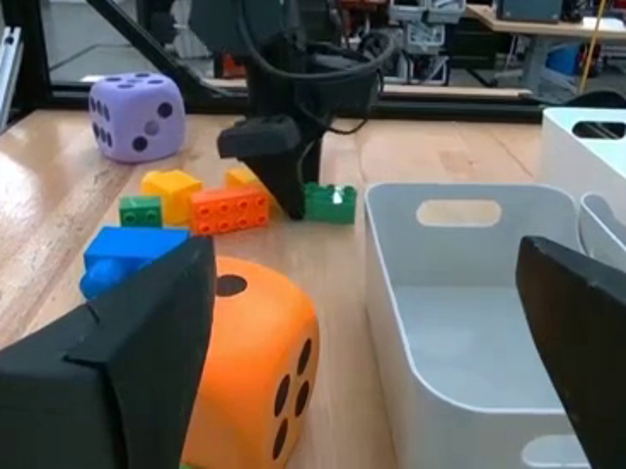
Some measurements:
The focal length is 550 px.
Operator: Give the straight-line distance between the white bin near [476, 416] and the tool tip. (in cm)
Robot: Approx. 11.5 centimetres
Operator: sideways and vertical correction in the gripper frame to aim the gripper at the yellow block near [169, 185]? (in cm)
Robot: Left by 13.2 centimetres and down by 11.6 centimetres
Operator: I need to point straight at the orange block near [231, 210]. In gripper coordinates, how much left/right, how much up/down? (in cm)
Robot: Left by 8.3 centimetres and down by 13.8 centimetres
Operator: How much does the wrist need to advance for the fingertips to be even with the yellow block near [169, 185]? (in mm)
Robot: Approx. 317 millimetres
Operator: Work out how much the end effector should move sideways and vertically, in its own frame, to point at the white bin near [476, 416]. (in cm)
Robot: Right by 4.4 centimetres and down by 9.2 centimetres
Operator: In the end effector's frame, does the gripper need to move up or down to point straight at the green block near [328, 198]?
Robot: Down
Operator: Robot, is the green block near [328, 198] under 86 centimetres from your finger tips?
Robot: Yes
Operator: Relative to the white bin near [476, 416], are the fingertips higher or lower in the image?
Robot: Higher
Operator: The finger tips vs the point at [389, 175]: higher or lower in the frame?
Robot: Lower
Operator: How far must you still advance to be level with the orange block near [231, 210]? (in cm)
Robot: Approx. 31.5 centimetres
